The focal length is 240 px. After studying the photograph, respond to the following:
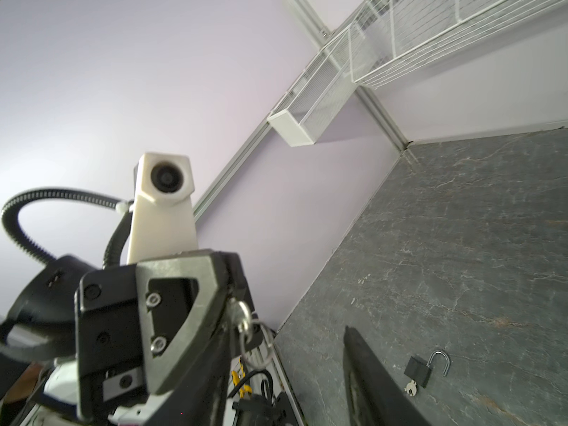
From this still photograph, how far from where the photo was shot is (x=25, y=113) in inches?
20.20

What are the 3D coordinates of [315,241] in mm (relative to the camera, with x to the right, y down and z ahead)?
(99, 82, 745)

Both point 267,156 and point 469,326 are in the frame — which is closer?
point 469,326

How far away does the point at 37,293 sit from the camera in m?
0.179

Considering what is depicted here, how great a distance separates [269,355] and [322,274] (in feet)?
0.816

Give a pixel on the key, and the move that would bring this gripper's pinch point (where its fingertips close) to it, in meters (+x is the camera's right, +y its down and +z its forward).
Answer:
(236, 311), offset (-0.020, -0.009, 0.005)

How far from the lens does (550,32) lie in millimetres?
375

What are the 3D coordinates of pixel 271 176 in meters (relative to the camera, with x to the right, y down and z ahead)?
(-0.035, -0.100, 0.689)

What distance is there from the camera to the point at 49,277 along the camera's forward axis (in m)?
0.189

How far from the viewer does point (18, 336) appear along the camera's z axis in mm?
172

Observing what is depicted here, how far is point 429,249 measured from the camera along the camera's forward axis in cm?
49.7

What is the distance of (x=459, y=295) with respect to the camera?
405mm

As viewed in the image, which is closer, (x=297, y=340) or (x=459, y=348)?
(x=459, y=348)

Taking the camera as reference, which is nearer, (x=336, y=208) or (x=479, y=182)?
(x=479, y=182)

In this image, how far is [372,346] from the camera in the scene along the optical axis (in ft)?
1.544

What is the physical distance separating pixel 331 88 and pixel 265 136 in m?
0.214

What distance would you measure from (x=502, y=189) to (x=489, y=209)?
47 millimetres

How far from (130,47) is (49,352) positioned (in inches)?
24.55
